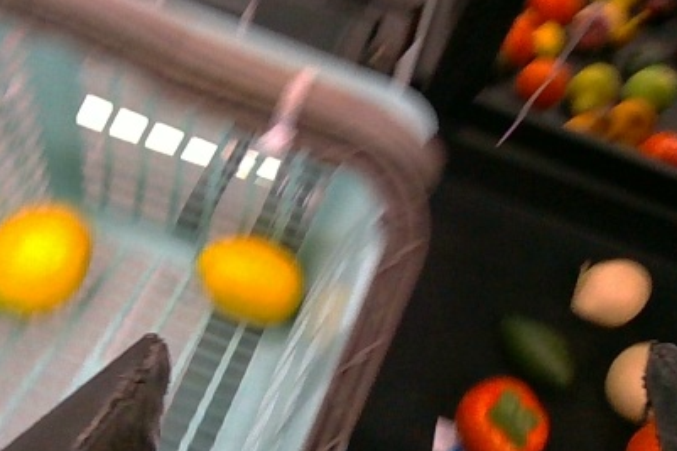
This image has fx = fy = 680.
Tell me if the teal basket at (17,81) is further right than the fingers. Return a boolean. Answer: False
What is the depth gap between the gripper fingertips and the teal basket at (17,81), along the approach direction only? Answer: 30.6 cm
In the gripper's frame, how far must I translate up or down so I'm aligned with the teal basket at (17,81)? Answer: 5.8 cm down
